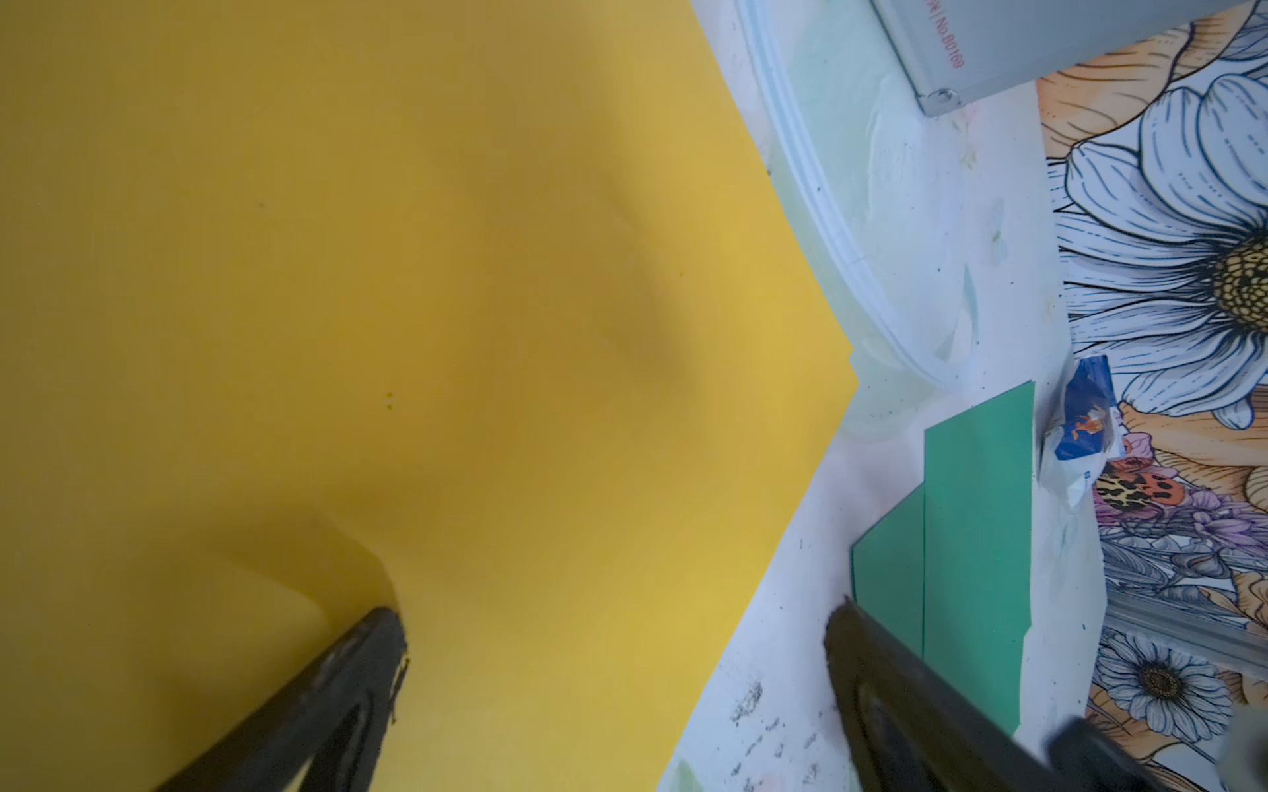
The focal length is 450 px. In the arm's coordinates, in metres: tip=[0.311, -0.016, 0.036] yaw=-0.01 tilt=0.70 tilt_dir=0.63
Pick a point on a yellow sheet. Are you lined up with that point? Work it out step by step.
Yellow sheet: pixel (416, 309)
Going straight down, the gripper lands at: (562, 579)
Offset right in the image: about -0.033 m
Offset up in the image: about 0.066 m
Image right, in the arm's axes = (cos(yaw), sin(yaw)) = (cos(-0.01), sin(-0.01)) = (1.000, -0.010)
Image up, in the arm's axes = (-sin(yaw), cos(yaw)) = (0.010, 1.000)
Move = offset right * image right + offset up * image up = -0.033 * (1.000, -0.010) + 0.066 * (0.010, 1.000) = (-0.032, 0.066) m
New position = tip + move = (0.311, -0.016) + (-0.032, 0.066) = (0.279, 0.050) m
Length of the move = sqrt((-0.032)^2 + 0.066^2) = 0.073 m
Lined up (within 0.02 m)? 0.073 >= 0.02, so no
